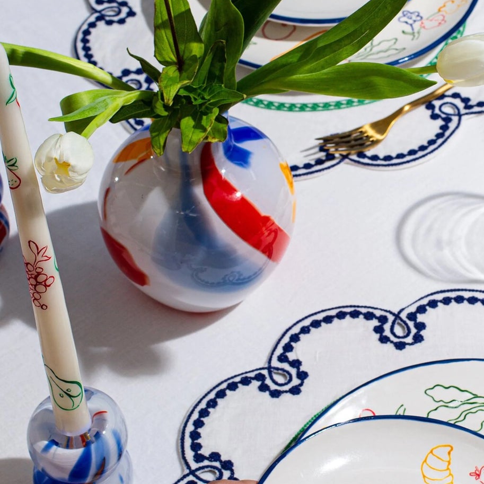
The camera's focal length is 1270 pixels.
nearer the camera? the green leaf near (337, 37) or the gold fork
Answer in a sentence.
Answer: Pretty sure it's the green leaf.
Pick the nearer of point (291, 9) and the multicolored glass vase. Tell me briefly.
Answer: the multicolored glass vase
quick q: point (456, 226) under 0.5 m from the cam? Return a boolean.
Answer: false
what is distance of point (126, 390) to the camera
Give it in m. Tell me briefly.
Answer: 0.871 m from the camera.
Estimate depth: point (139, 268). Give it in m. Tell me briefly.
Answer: About 0.845 m.
